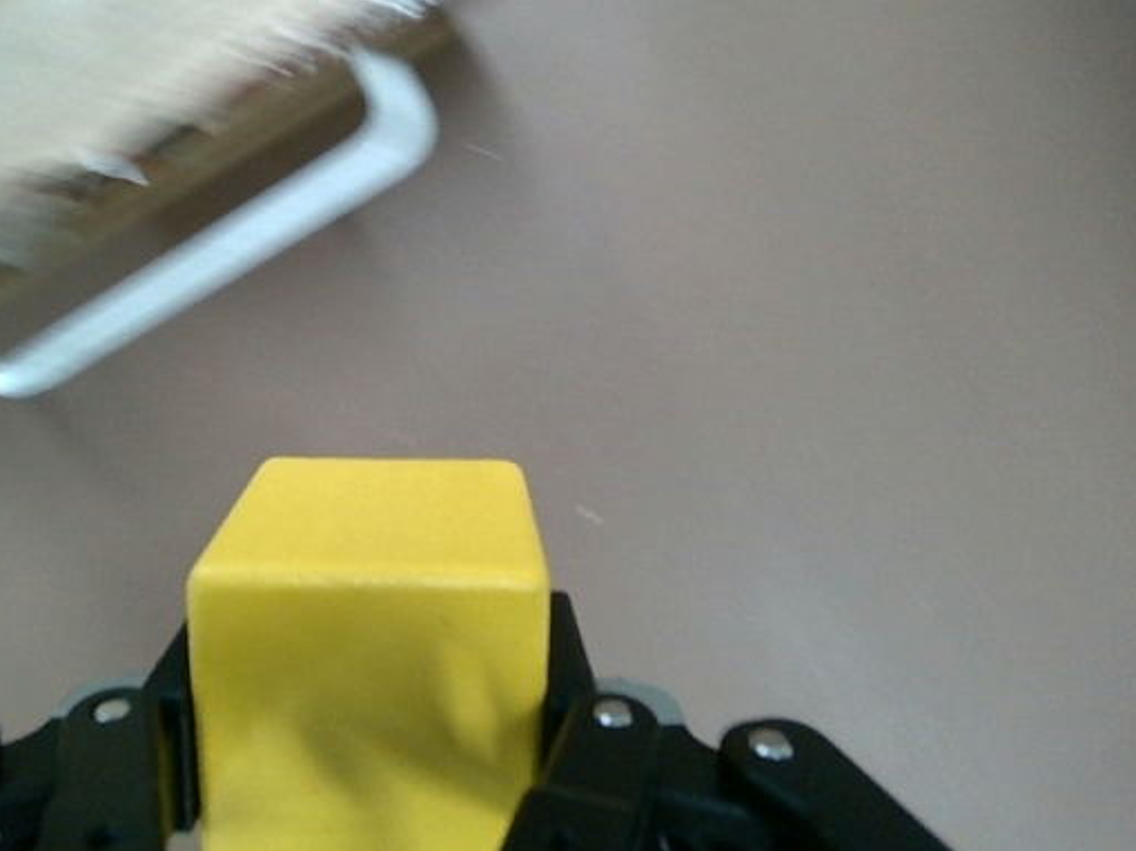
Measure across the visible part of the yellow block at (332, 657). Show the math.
True size ≈ 4.9 cm
Edges: (192, 657), (544, 657)
Apparent size = 544 - 192 = 352 px
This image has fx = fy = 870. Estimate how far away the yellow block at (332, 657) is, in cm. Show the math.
Distance = focal length × true size / apparent size = 870 × 4.9 / 352 = 12.1 cm
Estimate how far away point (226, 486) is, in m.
0.417
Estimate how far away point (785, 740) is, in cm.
10.5
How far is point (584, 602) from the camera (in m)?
0.437
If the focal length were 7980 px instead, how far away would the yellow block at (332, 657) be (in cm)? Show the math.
Distance = focal length × true size / apparent size = 7980 × 4.9 / 352 = 111.1 cm
